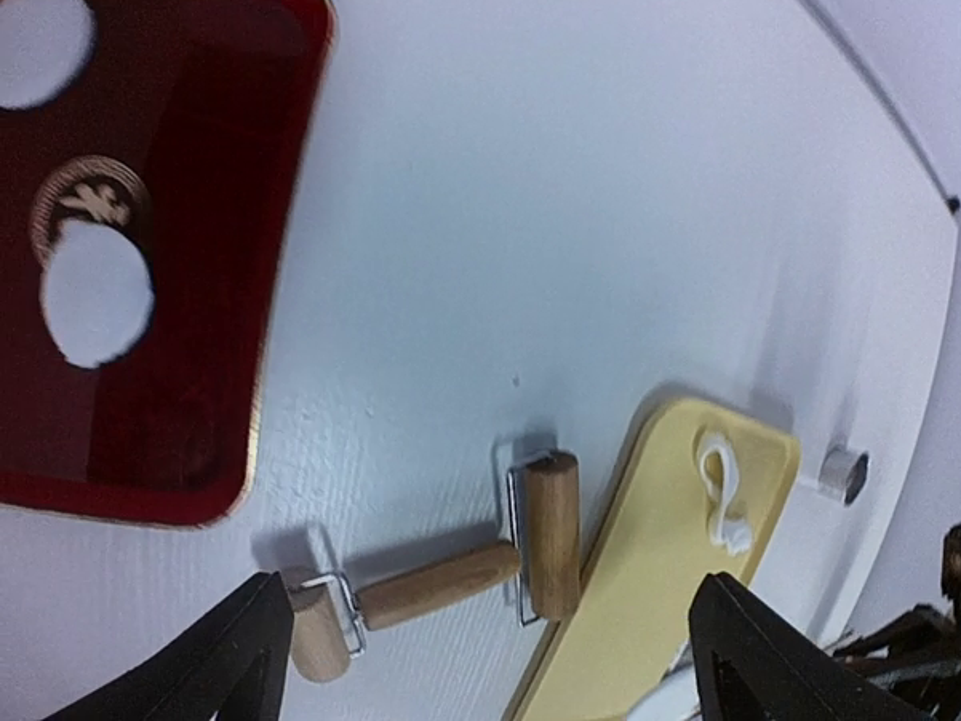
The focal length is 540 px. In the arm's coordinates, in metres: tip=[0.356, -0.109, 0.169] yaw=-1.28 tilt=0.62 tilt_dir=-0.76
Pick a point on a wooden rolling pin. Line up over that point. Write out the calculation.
Wooden rolling pin: at (464, 569)
Spot straight below the gripper: (306, 396)
Error right in the picture ~ 0.066 m
Error up in the picture ~ -0.098 m
Picture right, in the arm's axes = (cos(yaw), sin(yaw)) = (cos(-1.28), sin(-1.28)) = (0.287, -0.958)
Picture up, in the arm's axes = (-sin(yaw), cos(yaw)) = (0.958, 0.287)
Move = error right * picture right + error up * picture up = 0.066 * (0.287, -0.958) + (-0.098) * (0.958, 0.287) = (-0.075, -0.091) m
Target = tip + move = (0.356, -0.109) + (-0.075, -0.091) = (0.281, -0.200) m
Length of the move = sqrt((-0.075)**2 + (-0.091)**2) = 0.118 m
Lined up to begin with (within 0.02 m)? 0.118 >= 0.02, so no
